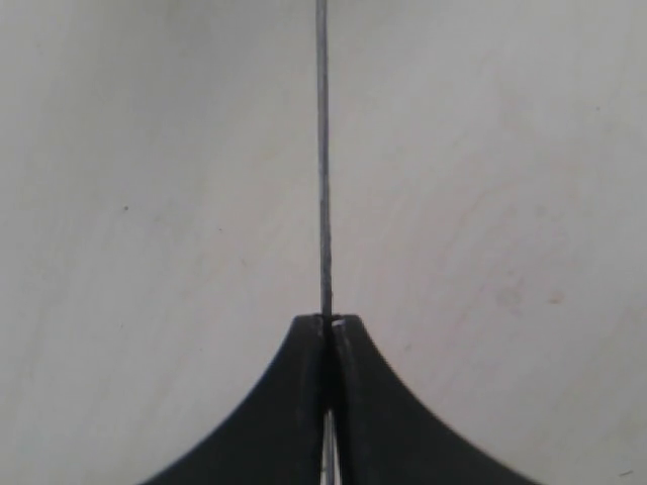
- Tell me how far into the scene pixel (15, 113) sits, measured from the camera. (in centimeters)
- about 23.7 cm
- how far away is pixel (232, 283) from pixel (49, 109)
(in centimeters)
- about 11.7 cm
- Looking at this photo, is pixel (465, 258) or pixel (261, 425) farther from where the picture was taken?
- pixel (465, 258)
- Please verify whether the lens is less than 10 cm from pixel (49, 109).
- nope
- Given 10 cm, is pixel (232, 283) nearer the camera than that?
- nope
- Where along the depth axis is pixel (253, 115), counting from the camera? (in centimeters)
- about 19.6 cm
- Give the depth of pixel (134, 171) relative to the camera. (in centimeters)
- about 21.9 cm
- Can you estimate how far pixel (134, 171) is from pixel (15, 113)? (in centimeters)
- about 7.1 cm
